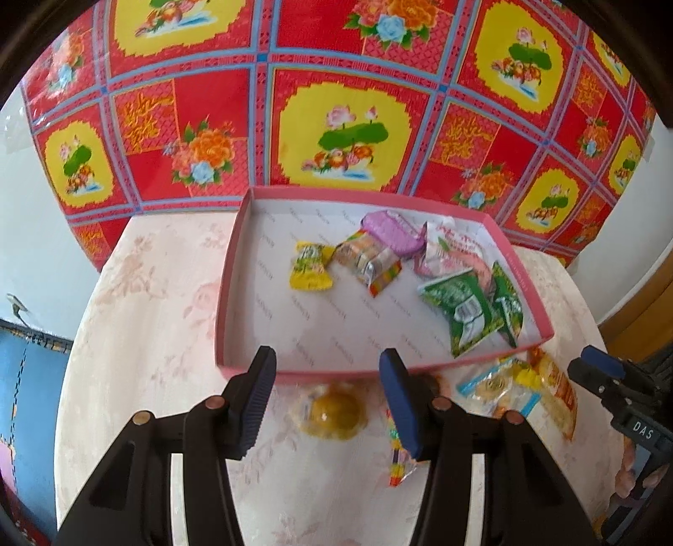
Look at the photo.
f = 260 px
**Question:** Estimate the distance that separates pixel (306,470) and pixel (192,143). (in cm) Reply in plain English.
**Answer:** Measured point to point, pixel (306,470) and pixel (192,143) are 26.6 cm apart.

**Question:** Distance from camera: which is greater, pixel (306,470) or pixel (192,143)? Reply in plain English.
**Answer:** Between pixel (192,143) and pixel (306,470), the one that lies farther from the camera is pixel (192,143).

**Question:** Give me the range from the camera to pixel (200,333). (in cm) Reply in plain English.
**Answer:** The estimated depth of pixel (200,333) from the camera is 16.4 cm.

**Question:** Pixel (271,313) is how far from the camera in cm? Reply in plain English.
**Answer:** From the viewpoint of this photo, pixel (271,313) is 18.1 cm away.

